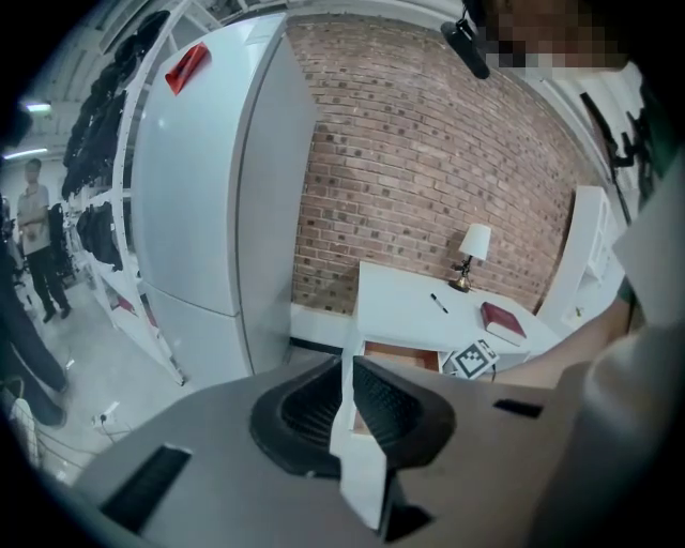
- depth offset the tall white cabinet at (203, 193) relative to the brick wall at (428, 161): -442mm
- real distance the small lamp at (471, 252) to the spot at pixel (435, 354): 570mm
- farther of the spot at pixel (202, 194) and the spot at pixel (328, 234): the spot at pixel (328, 234)
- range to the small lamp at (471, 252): 717mm
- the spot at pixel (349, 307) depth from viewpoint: 1067mm
